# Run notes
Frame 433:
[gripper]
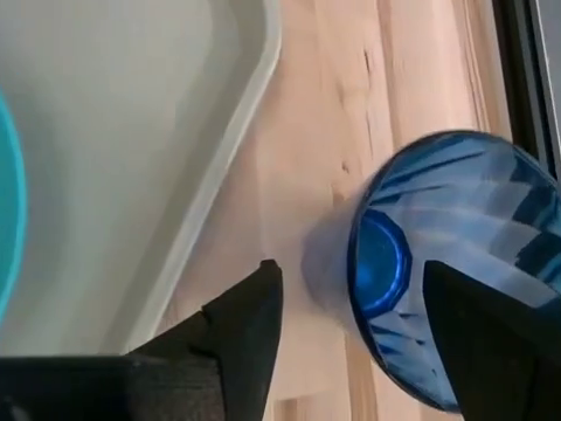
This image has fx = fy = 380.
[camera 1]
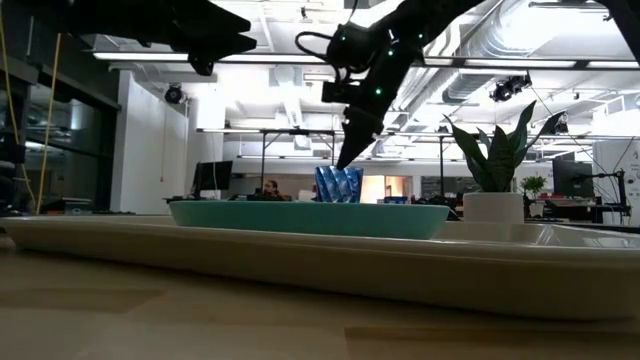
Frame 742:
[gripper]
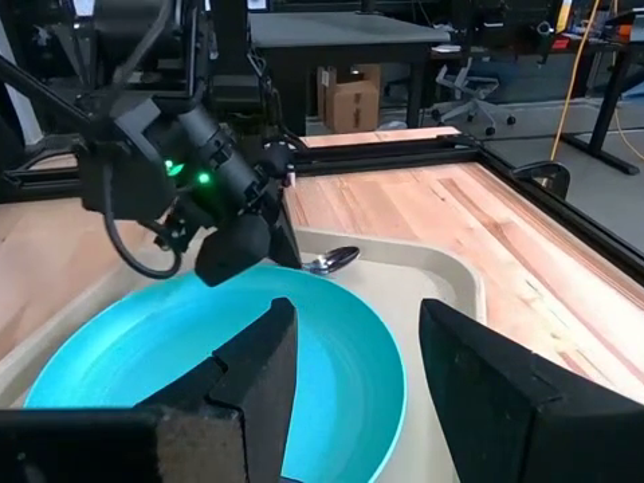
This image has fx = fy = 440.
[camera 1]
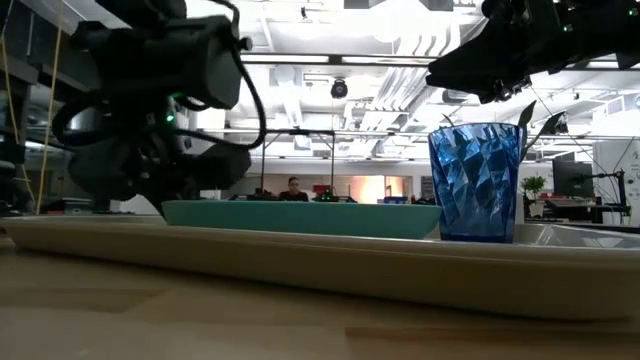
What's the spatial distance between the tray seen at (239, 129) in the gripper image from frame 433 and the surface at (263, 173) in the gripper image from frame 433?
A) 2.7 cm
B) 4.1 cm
A)
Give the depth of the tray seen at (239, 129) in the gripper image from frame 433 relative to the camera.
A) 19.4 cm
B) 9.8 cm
A)
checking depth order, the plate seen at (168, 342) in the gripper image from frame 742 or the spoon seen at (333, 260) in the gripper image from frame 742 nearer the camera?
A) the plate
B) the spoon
A)
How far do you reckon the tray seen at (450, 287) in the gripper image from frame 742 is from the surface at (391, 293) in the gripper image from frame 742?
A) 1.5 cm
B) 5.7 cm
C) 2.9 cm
B)
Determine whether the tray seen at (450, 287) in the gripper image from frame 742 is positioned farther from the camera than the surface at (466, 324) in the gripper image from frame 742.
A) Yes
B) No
A)
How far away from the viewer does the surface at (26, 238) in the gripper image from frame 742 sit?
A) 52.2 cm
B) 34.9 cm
A)
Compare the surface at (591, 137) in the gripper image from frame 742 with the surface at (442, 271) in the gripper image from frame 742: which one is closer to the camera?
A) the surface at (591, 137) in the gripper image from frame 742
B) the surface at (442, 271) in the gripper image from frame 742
B)
